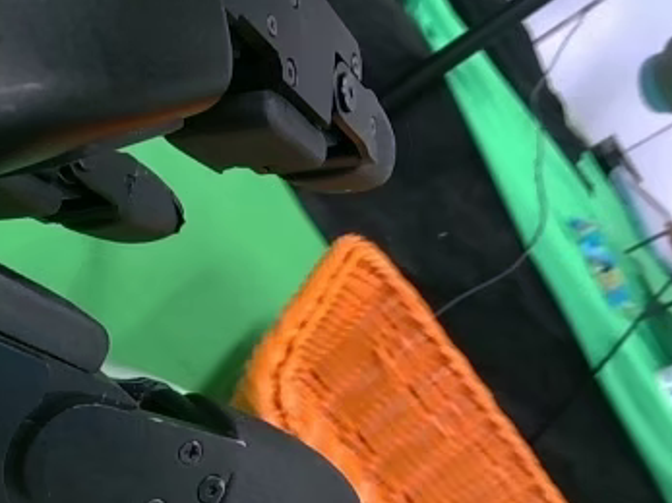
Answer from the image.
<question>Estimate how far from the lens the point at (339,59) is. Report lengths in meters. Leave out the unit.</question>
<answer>0.126</answer>
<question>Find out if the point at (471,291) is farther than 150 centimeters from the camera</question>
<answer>no</answer>
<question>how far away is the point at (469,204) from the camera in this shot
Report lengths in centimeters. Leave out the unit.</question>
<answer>87.4</answer>
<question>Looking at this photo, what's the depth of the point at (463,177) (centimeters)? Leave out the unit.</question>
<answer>86.6</answer>
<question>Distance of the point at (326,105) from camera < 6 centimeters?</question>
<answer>no</answer>
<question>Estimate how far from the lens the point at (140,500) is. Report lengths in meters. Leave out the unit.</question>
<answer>0.084</answer>
